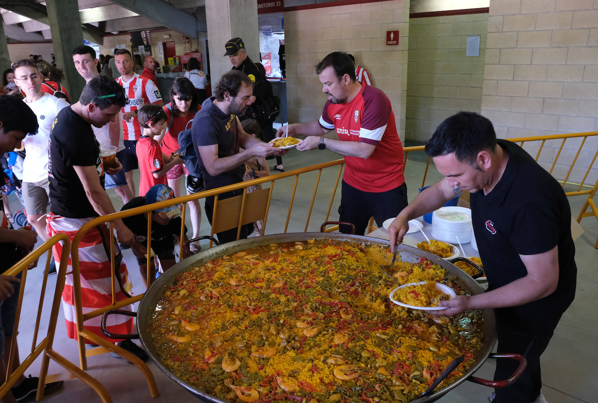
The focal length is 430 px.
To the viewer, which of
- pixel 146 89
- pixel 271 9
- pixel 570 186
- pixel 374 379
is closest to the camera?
pixel 374 379

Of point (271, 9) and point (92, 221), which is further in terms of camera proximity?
point (271, 9)

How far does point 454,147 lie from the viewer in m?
1.75

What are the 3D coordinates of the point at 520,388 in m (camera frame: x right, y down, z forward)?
(1.14, 0.96, 2.21)

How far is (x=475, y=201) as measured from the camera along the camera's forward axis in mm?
2080

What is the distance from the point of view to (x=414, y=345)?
1.80 meters

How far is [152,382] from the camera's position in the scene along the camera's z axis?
7.29 feet

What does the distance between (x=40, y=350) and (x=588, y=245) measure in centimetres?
531

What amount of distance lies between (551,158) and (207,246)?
553 cm

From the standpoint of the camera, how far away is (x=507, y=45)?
673 cm

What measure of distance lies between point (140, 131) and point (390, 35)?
17.1ft

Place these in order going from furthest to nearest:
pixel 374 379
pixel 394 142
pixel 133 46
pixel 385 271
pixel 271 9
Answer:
pixel 133 46
pixel 271 9
pixel 394 142
pixel 385 271
pixel 374 379

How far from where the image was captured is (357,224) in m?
3.76

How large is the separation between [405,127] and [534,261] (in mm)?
9267

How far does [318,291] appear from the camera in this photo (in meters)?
2.24

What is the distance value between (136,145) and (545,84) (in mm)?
5979

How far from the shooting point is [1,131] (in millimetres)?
2393

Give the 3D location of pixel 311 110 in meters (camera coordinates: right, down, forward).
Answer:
(0.30, -2.11, 9.92)

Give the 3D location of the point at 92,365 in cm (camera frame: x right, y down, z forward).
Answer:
(-152, 121, 316)

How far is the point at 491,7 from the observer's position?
672 centimetres

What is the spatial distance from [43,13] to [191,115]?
1845 cm

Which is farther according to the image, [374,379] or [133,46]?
[133,46]
